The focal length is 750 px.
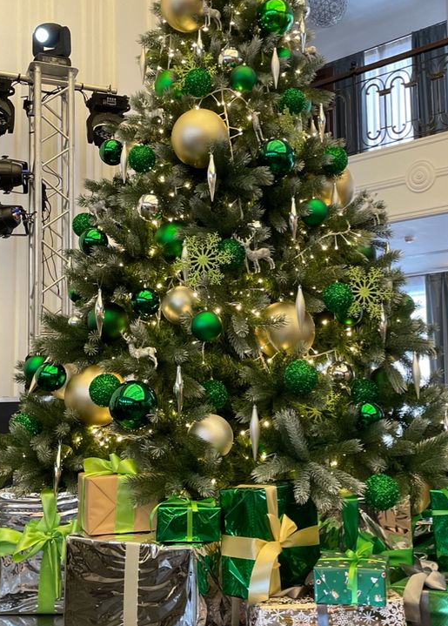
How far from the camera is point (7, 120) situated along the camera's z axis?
147 inches

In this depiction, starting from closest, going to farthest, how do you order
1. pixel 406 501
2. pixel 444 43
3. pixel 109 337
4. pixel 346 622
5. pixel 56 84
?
pixel 346 622 < pixel 406 501 < pixel 109 337 < pixel 56 84 < pixel 444 43

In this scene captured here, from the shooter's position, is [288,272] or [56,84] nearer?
[288,272]

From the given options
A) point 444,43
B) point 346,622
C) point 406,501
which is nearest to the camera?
point 346,622

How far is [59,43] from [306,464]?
111 inches

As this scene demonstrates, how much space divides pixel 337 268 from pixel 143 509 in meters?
0.87

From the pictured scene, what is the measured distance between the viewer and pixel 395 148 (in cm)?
596

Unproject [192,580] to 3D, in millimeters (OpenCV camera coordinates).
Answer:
(-68, 588, 1713)

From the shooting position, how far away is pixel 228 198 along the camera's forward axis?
7.44ft

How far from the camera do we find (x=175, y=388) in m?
1.98

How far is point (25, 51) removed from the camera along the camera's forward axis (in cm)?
420

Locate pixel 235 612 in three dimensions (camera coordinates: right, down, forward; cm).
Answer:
(3, 72, 187)

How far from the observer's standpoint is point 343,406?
7.18 feet

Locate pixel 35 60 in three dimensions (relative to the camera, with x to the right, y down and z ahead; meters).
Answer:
(-0.96, -1.29, 3.80)

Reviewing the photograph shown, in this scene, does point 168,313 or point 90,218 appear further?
point 90,218

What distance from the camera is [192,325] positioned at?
79.3 inches

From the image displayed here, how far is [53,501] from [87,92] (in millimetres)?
2902

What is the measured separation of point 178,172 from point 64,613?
4.10ft

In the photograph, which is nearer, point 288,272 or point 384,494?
point 384,494

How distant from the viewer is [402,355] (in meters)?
2.22

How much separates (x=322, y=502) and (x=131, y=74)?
3316 mm

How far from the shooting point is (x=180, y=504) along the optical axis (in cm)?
180

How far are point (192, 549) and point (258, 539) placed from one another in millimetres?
164
